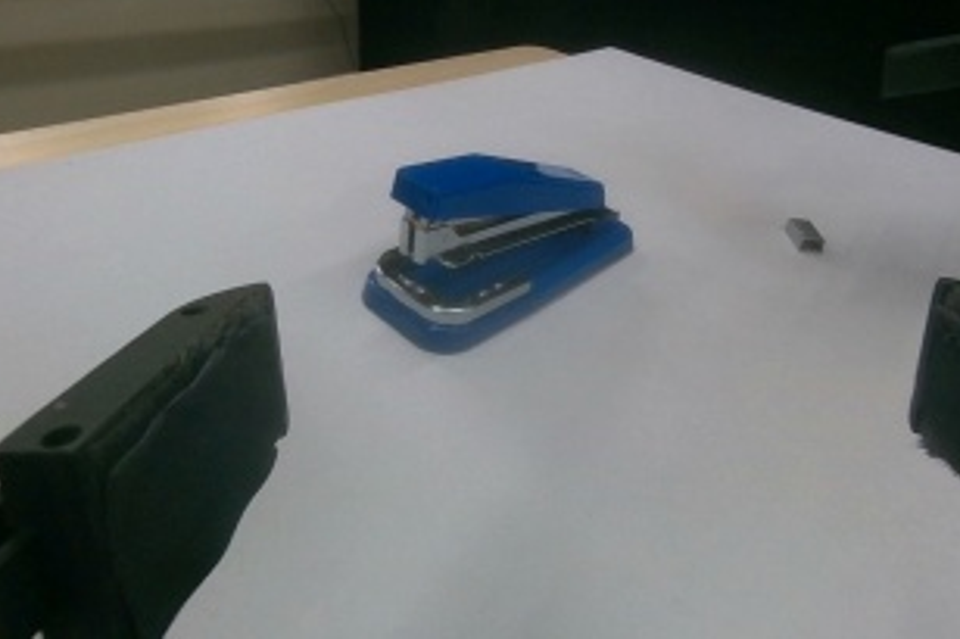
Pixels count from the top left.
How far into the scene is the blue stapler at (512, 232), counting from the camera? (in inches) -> 11.4
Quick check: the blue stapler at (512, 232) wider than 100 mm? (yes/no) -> No.
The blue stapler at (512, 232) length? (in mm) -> 106
